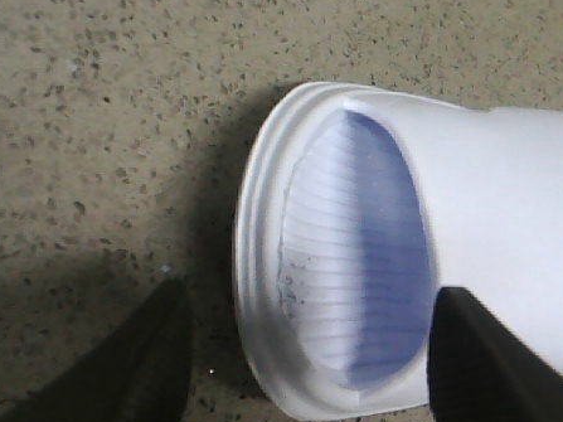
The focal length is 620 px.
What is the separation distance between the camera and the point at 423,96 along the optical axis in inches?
9.55

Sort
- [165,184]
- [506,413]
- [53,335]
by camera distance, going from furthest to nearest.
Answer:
[165,184]
[53,335]
[506,413]

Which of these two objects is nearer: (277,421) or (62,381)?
(62,381)

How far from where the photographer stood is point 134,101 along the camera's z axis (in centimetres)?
16.3

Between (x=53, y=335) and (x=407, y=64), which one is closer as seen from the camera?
(x=53, y=335)

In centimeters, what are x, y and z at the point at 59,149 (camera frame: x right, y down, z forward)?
(-5.2, -1.5, 14.9)

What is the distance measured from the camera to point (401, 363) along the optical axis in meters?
0.16

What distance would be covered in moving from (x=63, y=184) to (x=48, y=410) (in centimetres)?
8.3

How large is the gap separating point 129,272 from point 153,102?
4.5cm

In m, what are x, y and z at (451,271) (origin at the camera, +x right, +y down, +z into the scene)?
(0.044, 0.016, 0.162)

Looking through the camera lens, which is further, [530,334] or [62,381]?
[530,334]

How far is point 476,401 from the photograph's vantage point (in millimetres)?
92

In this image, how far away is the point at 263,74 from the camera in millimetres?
192

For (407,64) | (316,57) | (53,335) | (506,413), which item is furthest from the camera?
(407,64)

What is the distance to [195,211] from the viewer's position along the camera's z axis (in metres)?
0.17

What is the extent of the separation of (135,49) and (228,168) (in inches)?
1.61

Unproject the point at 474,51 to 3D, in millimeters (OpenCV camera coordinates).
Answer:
(87, -72, 272)

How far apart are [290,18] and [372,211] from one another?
7.4 centimetres

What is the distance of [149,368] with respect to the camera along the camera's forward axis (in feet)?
0.29

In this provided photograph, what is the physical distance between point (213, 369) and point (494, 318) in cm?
8.6

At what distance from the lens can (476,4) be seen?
11.05 inches

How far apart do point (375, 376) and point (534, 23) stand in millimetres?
235

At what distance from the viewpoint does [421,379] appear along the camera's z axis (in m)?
0.16
